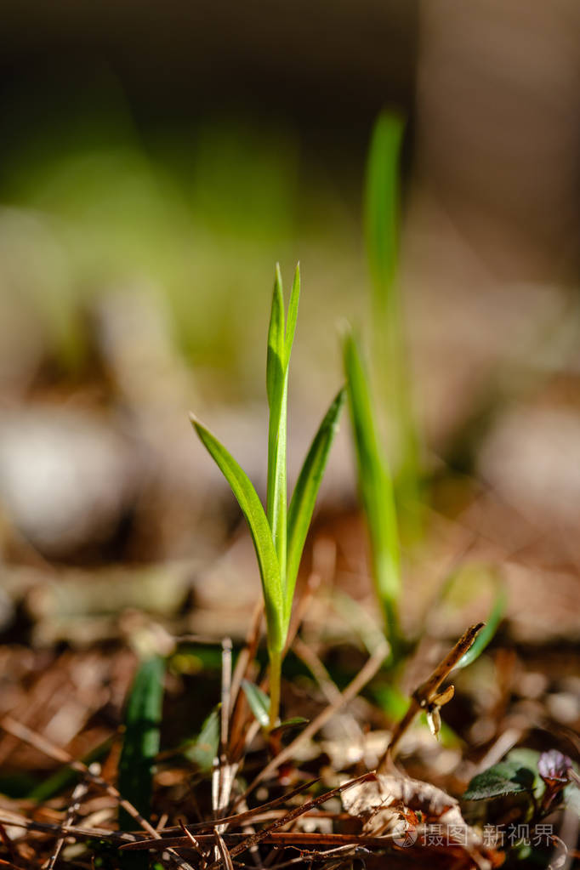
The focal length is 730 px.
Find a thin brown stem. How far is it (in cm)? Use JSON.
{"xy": [429, 691], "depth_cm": 12.0}
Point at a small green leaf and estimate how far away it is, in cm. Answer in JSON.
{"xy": [375, 489], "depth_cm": 15.4}
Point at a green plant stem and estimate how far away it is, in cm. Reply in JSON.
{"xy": [275, 686], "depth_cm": 12.7}
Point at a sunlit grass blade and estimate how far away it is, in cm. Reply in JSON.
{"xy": [389, 306], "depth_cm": 18.9}
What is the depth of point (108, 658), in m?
0.18
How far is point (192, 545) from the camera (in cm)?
25.4
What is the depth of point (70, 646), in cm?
17.6
